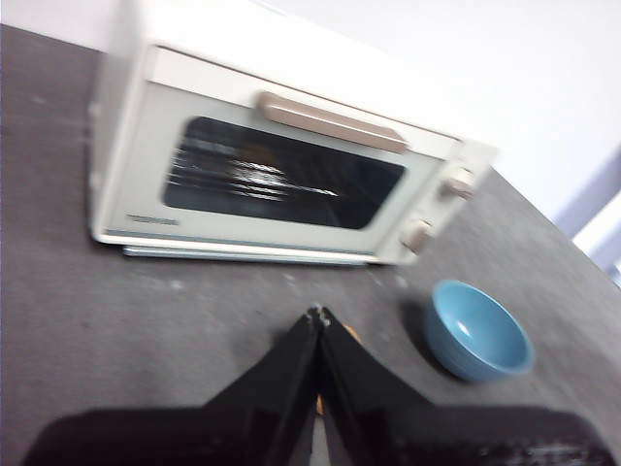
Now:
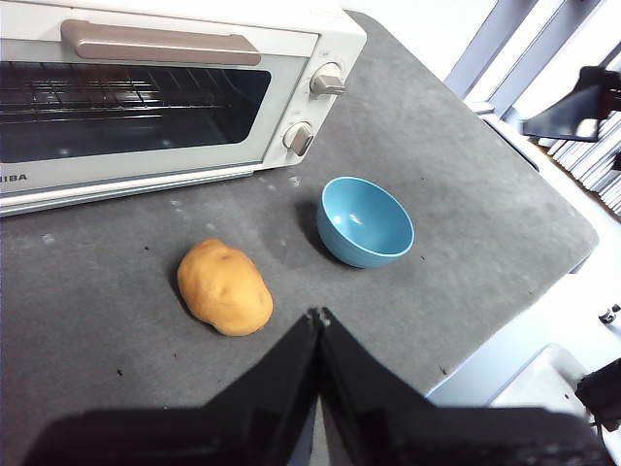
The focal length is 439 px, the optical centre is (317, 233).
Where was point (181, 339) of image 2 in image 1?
hidden
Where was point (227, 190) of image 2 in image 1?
[337, 276]
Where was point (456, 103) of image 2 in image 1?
[567, 243]
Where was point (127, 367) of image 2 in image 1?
hidden
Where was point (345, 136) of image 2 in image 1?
[453, 251]
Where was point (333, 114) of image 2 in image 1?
[441, 229]
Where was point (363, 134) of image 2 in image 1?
[470, 252]
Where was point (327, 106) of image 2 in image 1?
[450, 210]
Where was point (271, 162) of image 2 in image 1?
[383, 256]
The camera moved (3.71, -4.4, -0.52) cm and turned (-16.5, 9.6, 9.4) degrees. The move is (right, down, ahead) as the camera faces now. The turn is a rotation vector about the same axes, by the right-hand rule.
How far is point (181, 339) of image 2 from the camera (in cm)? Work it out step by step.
Match in image 1: hidden, so can't triangulate
Depth ≈ 37.3 cm
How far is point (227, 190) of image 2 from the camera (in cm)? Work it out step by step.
Match in image 1: (337, 276)
Lens distortion: small
With the camera's turn undone = (337, 276) rotated by (16.5, -9.6, -9.4) degrees = (259, 151)
Shift in y = 151 - 190 = -39 px
Pixels from centre = 151 - 233 = -82 px
Depth = (focal length · move down - pixels from centre · move ahead) / shift = (439 · (-4.4) - (-82) · (-0.52)) / (-39) = (-1931.6 - 42.64) / (-39) = -1974.24 / (-39) = 50.6 cm
